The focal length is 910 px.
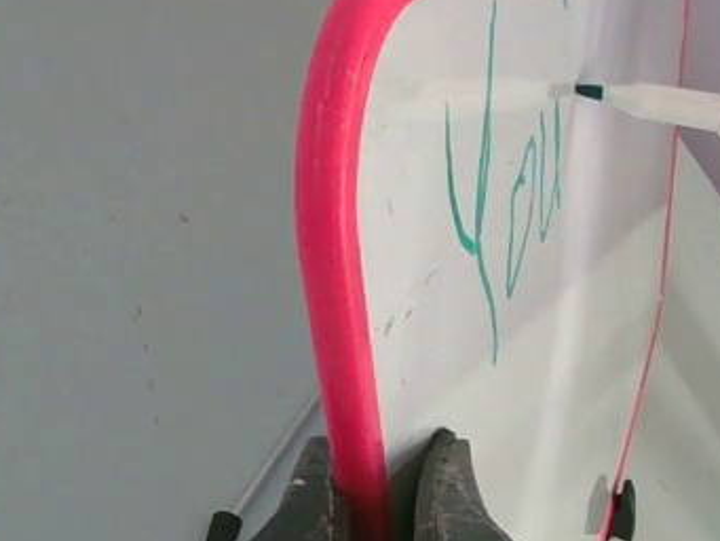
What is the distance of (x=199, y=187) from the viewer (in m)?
0.413

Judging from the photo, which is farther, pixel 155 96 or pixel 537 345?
pixel 155 96

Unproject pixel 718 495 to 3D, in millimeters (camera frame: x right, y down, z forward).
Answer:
(219, 137, 534)

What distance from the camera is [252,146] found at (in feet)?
1.488

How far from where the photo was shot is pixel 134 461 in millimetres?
316

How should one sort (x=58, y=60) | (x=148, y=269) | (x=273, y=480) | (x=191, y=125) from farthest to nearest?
(x=191, y=125)
(x=58, y=60)
(x=148, y=269)
(x=273, y=480)

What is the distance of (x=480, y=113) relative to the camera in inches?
5.87

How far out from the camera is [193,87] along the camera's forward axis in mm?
451

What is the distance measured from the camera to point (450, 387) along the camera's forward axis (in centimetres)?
14.7

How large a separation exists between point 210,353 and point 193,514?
0.231 ft

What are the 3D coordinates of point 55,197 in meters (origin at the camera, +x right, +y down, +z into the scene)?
(-0.118, -0.028, 0.363)

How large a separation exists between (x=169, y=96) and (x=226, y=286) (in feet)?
0.342

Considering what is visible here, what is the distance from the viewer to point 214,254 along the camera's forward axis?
1.298ft

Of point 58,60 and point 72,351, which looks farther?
point 58,60

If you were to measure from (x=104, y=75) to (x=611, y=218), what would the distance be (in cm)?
25.1

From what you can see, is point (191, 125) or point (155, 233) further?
point (191, 125)

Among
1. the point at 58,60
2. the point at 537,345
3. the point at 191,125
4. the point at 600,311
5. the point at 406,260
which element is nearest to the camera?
the point at 406,260

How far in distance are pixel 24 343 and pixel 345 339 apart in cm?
23.9

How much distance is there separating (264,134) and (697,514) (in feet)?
1.063

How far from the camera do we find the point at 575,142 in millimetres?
216

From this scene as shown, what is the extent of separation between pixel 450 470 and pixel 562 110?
0.106 m

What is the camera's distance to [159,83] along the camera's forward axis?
438mm

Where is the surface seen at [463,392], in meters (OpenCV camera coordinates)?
(0.018, 0.021, 0.153)
